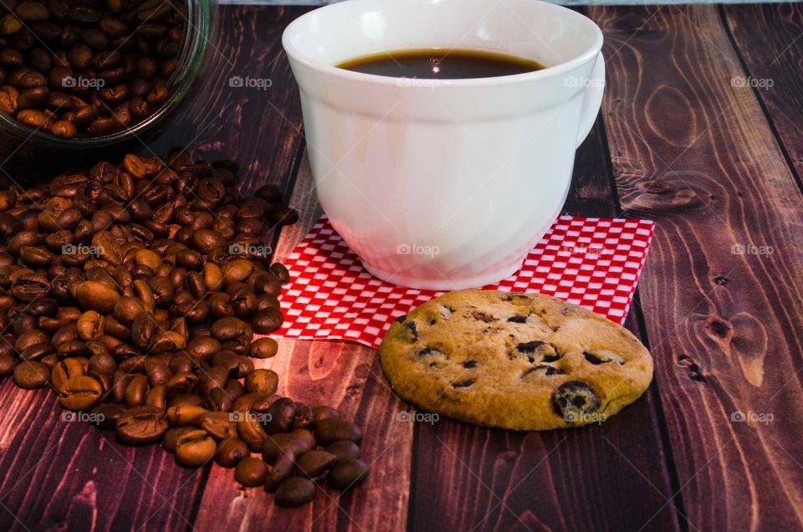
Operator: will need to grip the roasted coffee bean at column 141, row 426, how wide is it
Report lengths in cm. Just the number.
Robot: 0.9
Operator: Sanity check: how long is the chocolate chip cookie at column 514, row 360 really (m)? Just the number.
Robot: 0.066
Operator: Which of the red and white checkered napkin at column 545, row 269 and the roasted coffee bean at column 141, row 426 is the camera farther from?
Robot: red and white checkered napkin
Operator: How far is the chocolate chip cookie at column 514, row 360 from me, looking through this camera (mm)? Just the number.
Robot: 348
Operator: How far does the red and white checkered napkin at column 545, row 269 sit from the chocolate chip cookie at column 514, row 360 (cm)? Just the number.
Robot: 5.8
